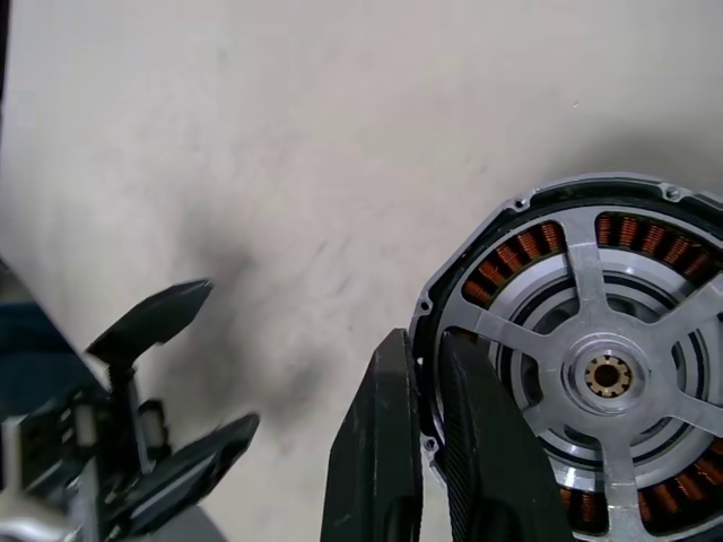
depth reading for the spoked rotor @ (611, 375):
4 inches
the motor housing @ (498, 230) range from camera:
4 inches
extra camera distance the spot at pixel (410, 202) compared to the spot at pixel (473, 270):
4 inches
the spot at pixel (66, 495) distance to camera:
7 inches
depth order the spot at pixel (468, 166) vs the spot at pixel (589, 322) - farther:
the spot at pixel (468, 166)
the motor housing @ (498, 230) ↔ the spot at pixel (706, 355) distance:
2 inches
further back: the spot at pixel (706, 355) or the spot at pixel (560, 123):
the spot at pixel (560, 123)
